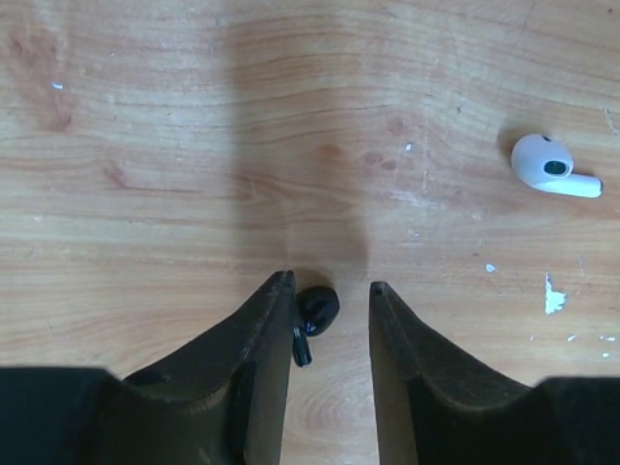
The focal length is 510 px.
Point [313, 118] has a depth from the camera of 5.3 inches.
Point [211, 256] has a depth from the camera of 6.1 inches.
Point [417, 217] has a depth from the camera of 6.0 inches.
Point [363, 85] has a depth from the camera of 5.2 inches.
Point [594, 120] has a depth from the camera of 5.4 inches.
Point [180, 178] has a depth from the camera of 5.6 inches.
